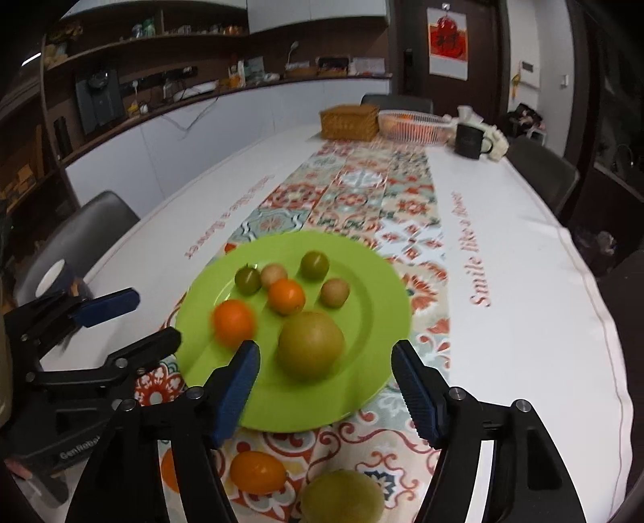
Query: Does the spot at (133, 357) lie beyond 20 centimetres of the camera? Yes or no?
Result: no
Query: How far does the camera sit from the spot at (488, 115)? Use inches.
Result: 56.9
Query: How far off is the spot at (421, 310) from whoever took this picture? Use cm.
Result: 22.4
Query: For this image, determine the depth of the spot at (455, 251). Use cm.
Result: 28.3
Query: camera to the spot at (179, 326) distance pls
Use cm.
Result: 20.2
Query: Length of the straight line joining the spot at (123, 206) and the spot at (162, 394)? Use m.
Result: 0.480
